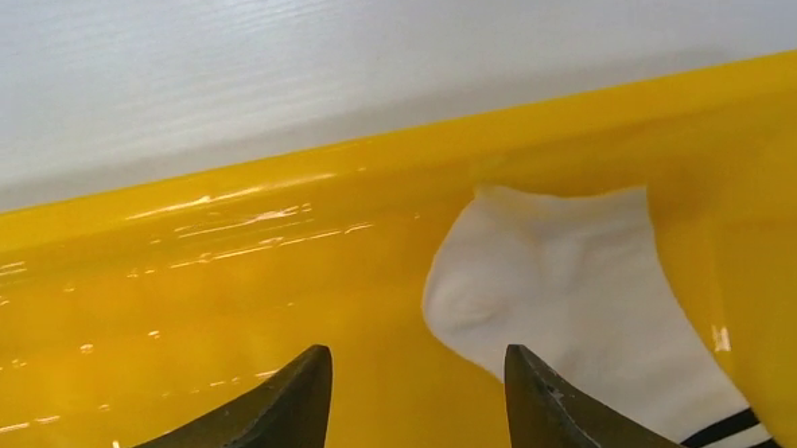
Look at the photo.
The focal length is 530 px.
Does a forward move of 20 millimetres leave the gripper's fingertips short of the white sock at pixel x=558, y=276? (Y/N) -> Y
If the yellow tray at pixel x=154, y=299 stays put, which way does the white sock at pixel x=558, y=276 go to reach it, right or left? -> left
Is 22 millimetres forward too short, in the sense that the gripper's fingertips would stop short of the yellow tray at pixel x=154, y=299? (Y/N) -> Y
